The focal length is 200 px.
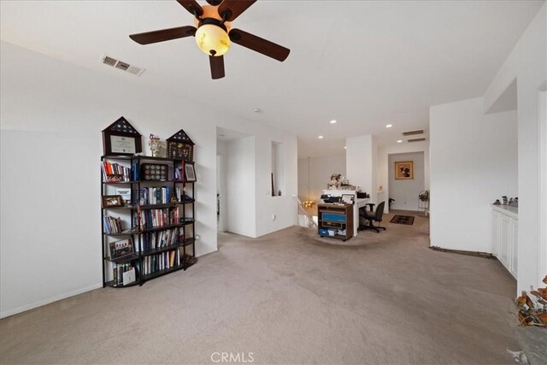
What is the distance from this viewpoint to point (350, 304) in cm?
210

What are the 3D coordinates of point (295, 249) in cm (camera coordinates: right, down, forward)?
(43, 130, 388)

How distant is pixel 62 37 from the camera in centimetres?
193

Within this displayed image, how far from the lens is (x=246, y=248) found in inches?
155

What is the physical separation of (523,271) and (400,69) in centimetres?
250

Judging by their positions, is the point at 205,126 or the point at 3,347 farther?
the point at 205,126

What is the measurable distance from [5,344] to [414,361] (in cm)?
324

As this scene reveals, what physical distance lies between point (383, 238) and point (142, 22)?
526 centimetres

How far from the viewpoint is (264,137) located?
495cm

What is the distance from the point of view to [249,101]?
3477 millimetres

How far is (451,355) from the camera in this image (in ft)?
4.84

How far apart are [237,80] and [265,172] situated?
252 centimetres

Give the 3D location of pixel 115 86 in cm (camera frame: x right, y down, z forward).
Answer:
(-213, -129, 268)

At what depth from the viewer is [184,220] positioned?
3.16m

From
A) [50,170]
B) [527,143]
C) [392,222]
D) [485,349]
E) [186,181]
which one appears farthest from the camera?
[392,222]

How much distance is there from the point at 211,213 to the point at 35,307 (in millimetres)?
2252

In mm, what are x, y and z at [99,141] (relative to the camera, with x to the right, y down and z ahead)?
(-2233, -527, 2545)

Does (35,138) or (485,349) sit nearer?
(485,349)

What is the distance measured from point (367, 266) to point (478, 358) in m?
1.60

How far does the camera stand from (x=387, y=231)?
5.06 m

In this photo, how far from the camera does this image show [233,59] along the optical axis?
7.45 feet

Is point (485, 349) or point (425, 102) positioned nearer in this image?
point (485, 349)

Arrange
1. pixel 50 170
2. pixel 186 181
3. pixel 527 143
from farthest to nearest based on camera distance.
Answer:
pixel 186 181
pixel 50 170
pixel 527 143
